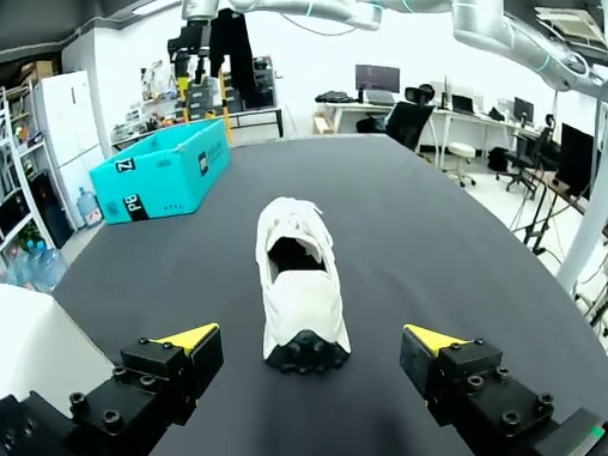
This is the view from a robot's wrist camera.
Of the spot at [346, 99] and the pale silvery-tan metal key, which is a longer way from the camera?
I can't see the pale silvery-tan metal key here.
